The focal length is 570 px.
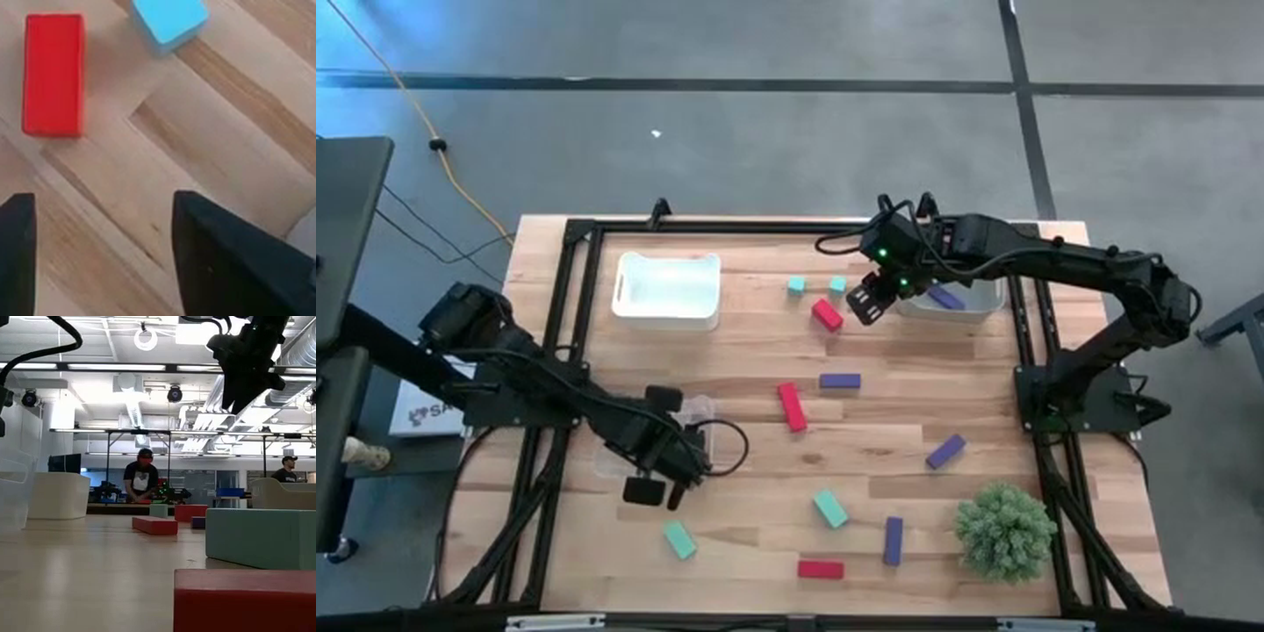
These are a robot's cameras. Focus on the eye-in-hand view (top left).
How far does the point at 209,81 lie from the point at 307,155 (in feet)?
0.21

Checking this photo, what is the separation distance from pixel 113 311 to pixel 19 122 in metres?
0.11

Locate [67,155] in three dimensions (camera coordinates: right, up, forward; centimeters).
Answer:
(-5.0, 0.1, 30.7)

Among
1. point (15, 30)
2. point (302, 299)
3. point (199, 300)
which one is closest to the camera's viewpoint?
point (302, 299)

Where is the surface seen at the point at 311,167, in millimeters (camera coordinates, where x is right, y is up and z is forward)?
(79, -4, 320)

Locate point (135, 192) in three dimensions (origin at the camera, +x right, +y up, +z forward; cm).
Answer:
(-1.3, -1.8, 31.0)

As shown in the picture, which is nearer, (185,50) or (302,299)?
(302,299)

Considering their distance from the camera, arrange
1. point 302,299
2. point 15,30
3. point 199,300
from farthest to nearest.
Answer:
point 15,30 → point 199,300 → point 302,299

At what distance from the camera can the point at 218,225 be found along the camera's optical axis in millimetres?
92

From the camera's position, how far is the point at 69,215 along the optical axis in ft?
1.00

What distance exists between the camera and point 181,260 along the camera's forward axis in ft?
0.33

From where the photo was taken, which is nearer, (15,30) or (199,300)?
(199,300)

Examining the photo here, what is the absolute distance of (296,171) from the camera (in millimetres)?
319

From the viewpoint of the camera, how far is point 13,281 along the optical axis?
3.06 inches

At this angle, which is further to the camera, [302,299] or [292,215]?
[292,215]

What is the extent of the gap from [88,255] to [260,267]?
0.774ft

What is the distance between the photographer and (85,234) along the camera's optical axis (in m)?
0.30

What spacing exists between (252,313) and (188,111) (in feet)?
0.80

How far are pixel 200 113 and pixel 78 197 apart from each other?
81 millimetres

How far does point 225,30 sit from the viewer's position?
0.32m

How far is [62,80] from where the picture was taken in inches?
10.98

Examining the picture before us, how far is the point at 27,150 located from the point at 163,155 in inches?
2.93

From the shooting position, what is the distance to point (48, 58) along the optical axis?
27.9 centimetres
